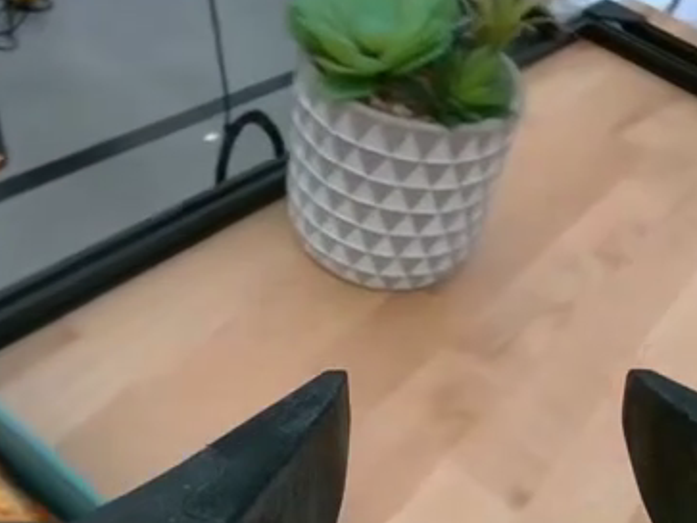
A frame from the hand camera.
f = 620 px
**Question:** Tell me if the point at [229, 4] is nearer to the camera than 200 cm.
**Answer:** No

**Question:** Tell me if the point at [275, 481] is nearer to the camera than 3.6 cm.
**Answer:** No

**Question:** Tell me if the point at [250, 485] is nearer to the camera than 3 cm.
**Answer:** No

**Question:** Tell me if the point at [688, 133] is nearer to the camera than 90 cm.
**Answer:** Yes

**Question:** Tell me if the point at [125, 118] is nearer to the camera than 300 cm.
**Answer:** Yes

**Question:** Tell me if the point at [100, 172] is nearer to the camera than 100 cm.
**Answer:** No

